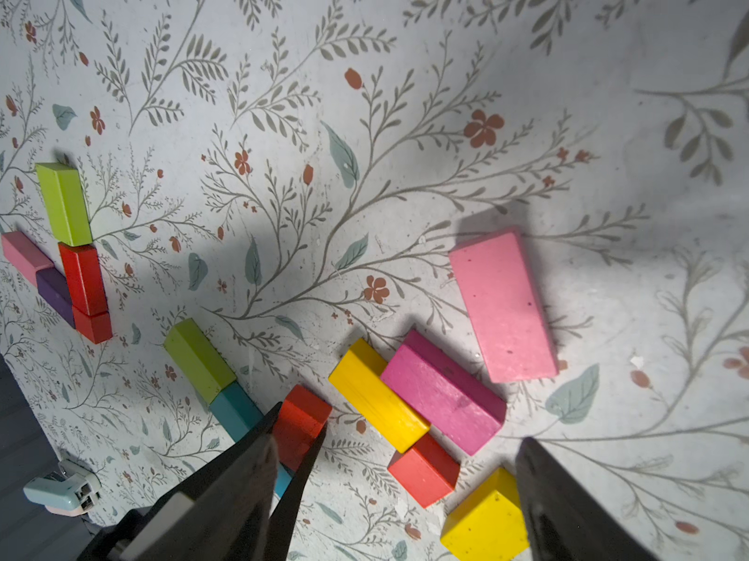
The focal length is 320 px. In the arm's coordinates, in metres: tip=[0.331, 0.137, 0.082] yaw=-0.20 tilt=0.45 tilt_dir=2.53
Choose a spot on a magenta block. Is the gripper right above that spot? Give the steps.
Magenta block: pixel (424, 377)
Going straight down, the gripper lands at: (461, 340)
Error right in the picture ≈ -0.014 m
Error up in the picture ≈ -0.016 m
Picture right, in the arm's axes = (cos(yaw), sin(yaw)) = (cos(-0.20), sin(-0.20)) = (0.980, -0.199)
Picture up, in the arm's axes = (-sin(yaw), cos(yaw)) = (0.199, 0.980)
Move = error right * picture right + error up * picture up = -0.014 * (0.980, -0.199) + (-0.016) * (0.199, 0.980) = (-0.017, -0.013) m
Target = tip + move = (0.331, 0.137) + (-0.017, -0.013) = (0.314, 0.124) m
Length of the move = sqrt((-0.017)^2 + (-0.013)^2) = 0.021 m
Lined up (within 0.02 m)? 0.021 >= 0.02, so no
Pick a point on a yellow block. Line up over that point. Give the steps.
Yellow block: pixel (355, 380)
Going straight down, the gripper lands at: (461, 340)
Error right in the picture ≈ -0.055 m
Error up in the picture ≈ -0.030 m
Picture right, in the arm's axes = (cos(yaw), sin(yaw)) = (cos(-0.20), sin(-0.20)) = (0.980, -0.199)
Picture up, in the arm's axes = (-sin(yaw), cos(yaw)) = (0.199, 0.980)
Move = error right * picture right + error up * picture up = -0.055 * (0.980, -0.199) + (-0.030) * (0.199, 0.980) = (-0.060, -0.018) m
Target = tip + move = (0.331, 0.137) + (-0.060, -0.018) = (0.271, 0.119) m
Length of the move = sqrt((-0.060)^2 + (-0.018)^2) = 0.063 m
Lined up already (within 0.02 m)? 0.063 >= 0.02, so no
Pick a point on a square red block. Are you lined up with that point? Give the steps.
Square red block: pixel (424, 470)
Going straight down, the gripper lands at: (461, 340)
Error right in the picture ≈ -0.014 m
Error up in the picture ≈ -0.074 m
Picture right, in the arm's axes = (cos(yaw), sin(yaw)) = (cos(-0.20), sin(-0.20)) = (0.980, -0.199)
Picture up, in the arm's axes = (-sin(yaw), cos(yaw)) = (0.199, 0.980)
Move = error right * picture right + error up * picture up = -0.014 * (0.980, -0.199) + (-0.074) * (0.199, 0.980) = (-0.028, -0.070) m
Target = tip + move = (0.331, 0.137) + (-0.028, -0.070) = (0.303, 0.067) m
Length of the move = sqrt((-0.028)^2 + (-0.070)^2) = 0.075 m
Lined up (within 0.02 m)? 0.075 >= 0.02, so no
